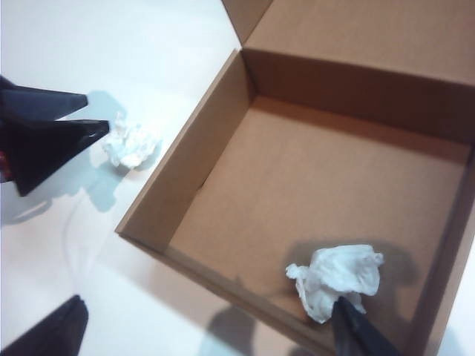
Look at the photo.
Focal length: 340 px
end effector tip to the box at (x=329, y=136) distance ... 22.4 cm
